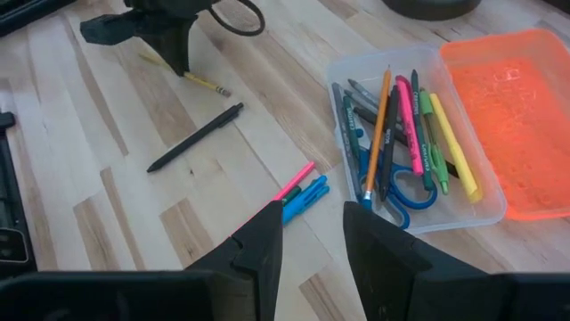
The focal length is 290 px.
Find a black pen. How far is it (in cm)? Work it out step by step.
Pixel: (230, 114)
Opposite edges: (147, 170), (243, 105)
Span in pixels = √((243 − 147)² + (170 − 105)²) = 116 px
Actual span ≈ 14.4 cm
Depth = focal length × actual span / span in pixels = 290 × 14.4 / 116 = 36.0 cm
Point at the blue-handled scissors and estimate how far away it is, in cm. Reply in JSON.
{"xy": [401, 201], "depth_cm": 29.0}
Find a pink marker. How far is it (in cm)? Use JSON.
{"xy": [406, 112], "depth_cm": 32.5}
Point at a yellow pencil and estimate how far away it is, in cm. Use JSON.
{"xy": [474, 192], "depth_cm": 27.2}
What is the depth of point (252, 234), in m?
0.076
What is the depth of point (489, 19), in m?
0.397
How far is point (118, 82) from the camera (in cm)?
42.9
